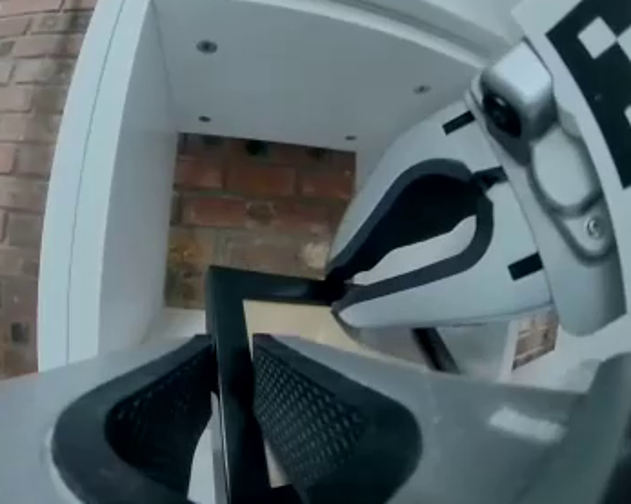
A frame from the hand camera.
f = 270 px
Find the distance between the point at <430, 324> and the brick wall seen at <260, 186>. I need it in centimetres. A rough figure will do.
Approx. 36 centimetres.
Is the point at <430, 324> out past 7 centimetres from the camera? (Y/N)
Y.
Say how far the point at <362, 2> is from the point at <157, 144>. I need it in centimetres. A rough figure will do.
Approx. 18 centimetres.
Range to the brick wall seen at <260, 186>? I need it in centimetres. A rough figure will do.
Approx. 42 centimetres.
